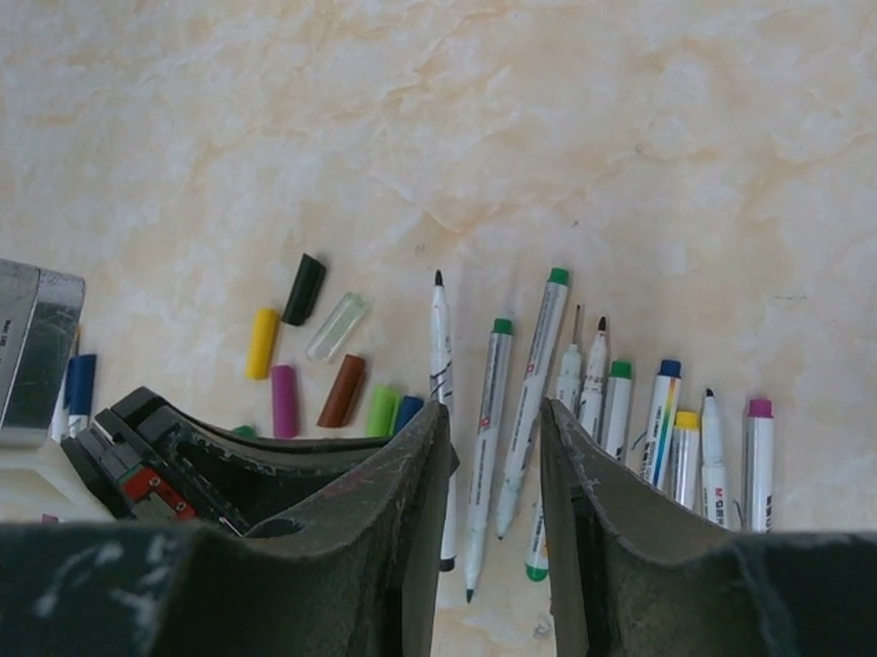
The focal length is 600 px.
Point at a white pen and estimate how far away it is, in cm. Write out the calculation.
Position in the image: (500, 334)
Edge pixels: (466, 591), (504, 318)
Span in the image = √((504 - 466)² + (591 - 318)²) = 276 px
Real span ≈ 13.2 cm
Depth = focal length · real span / span in the image = 600 · 13.2 / 276 = 28.7 cm
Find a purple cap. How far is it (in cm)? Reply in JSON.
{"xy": [760, 405], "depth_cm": 24.8}
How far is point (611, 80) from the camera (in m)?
0.302
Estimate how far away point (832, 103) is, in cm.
26.3
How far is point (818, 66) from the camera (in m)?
0.267
